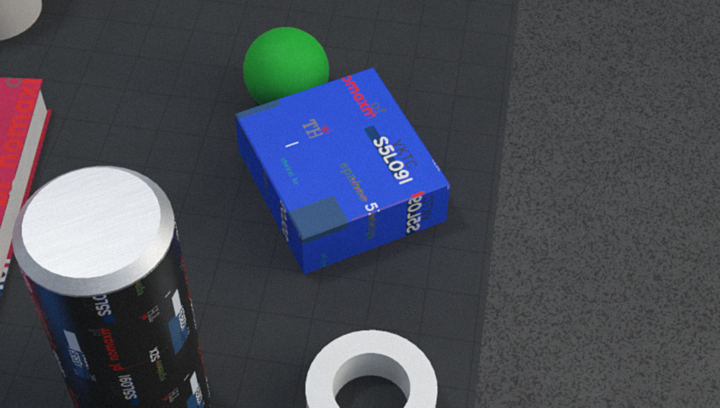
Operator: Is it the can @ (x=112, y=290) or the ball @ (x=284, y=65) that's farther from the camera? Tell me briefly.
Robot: That would be the ball.
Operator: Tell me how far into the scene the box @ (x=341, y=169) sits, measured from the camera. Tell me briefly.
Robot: About 20.9 inches from the camera.
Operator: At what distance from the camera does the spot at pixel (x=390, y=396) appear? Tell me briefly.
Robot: The spot at pixel (x=390, y=396) sits about 19.4 inches away.
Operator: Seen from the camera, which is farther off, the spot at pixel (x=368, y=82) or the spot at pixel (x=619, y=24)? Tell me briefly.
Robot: Farther: the spot at pixel (x=619, y=24)
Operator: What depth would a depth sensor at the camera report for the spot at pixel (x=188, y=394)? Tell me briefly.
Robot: Roughly 17.6 inches from the viewpoint.
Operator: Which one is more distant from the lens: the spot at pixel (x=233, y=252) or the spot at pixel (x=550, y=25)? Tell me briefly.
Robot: the spot at pixel (x=550, y=25)
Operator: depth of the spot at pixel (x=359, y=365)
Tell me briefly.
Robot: Roughly 19.3 inches from the viewpoint.
